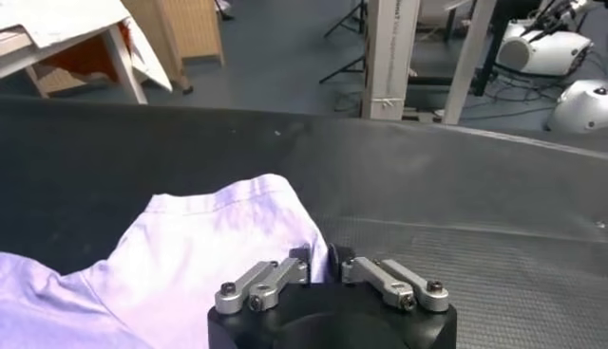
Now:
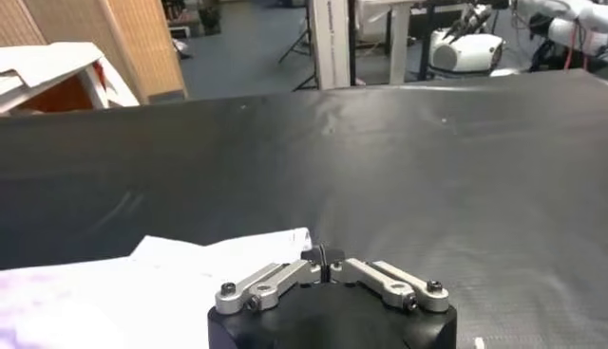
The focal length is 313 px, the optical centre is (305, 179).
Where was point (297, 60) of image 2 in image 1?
[345, 37]
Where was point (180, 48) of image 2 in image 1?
[222, 8]
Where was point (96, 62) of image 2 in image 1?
[122, 22]
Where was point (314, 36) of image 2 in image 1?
[372, 19]
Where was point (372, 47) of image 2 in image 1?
[430, 32]
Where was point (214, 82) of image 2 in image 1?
[253, 51]
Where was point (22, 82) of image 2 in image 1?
[30, 42]
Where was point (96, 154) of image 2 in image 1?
[63, 184]
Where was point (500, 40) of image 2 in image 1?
[587, 41]
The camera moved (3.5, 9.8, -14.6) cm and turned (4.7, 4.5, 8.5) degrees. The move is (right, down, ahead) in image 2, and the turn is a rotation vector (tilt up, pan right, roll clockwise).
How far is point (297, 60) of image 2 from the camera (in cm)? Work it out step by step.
In image 1: (345, 37)
Lens distortion: small
Corrected for the turn = (345, 37) rotated by (-4.7, -4.5, -8.5) degrees = (301, 65)
Parallax in y = 65 - 60 = 5 px, too small to triangulate
Depth ~ 317.3 cm
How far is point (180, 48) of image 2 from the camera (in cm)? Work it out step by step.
In image 1: (222, 8)
Lens distortion: small
Corrected for the turn = (222, 8) rotated by (-4.7, -4.5, -8.5) degrees = (176, 51)
Parallax in x = 176 - 180 = -4 px, too small to triangulate
Depth ~ 368.5 cm
